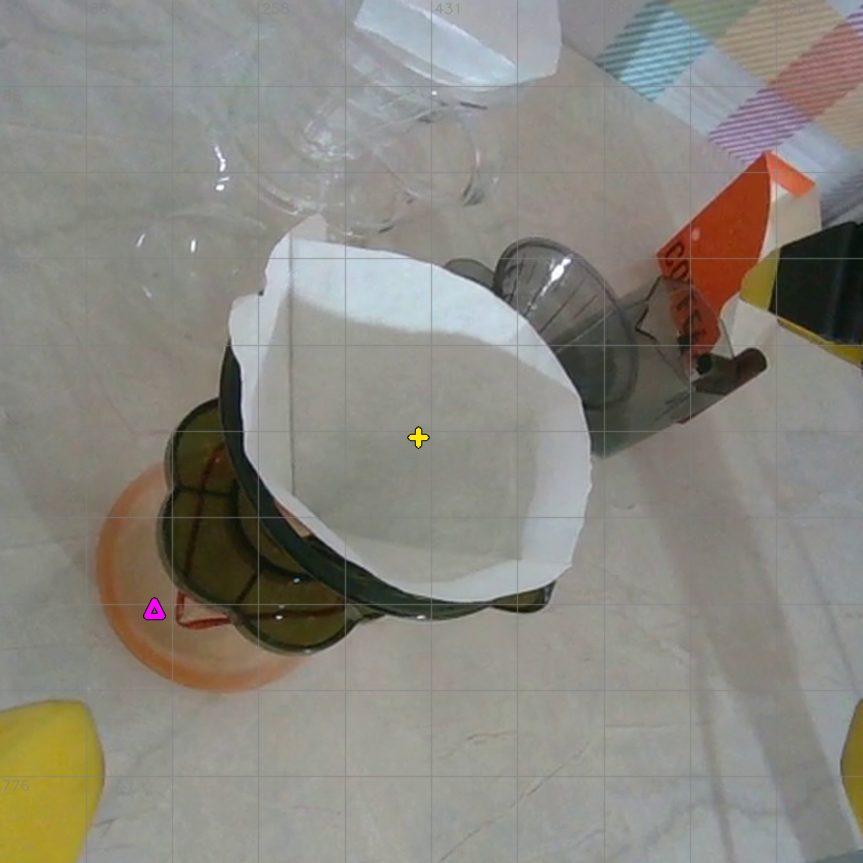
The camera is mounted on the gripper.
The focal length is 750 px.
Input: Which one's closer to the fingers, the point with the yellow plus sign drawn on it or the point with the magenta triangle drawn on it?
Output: point with the yellow plus sign drawn on it
